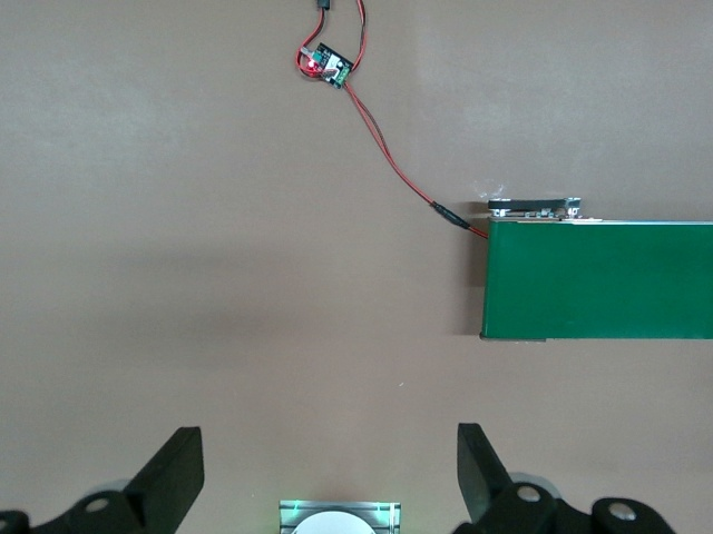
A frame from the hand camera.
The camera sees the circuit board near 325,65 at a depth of 53.2 cm.
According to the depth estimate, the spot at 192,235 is 59.4 cm from the camera.
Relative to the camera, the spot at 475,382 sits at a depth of 64.0 cm.
